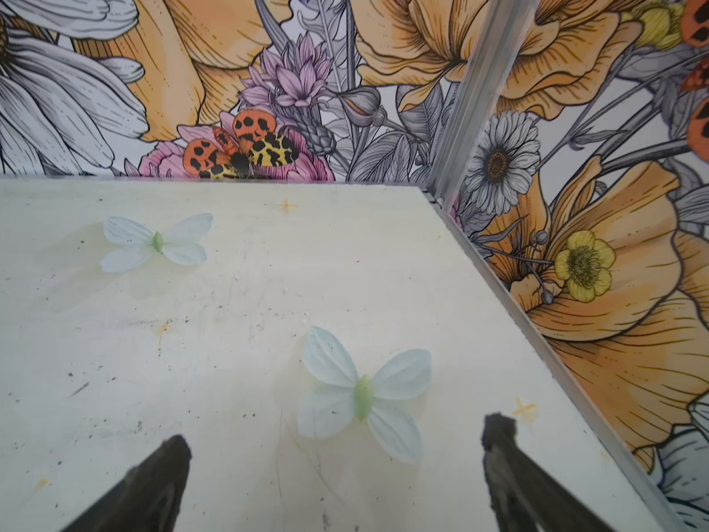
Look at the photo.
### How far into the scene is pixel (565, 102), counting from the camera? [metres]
I'd say 0.320 m.

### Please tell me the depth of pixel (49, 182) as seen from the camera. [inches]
It's about 12.2 in away.

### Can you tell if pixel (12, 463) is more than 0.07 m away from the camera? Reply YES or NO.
YES

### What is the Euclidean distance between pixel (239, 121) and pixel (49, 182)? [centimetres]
I'd say 21.7 cm.

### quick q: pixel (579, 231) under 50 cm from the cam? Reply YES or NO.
YES

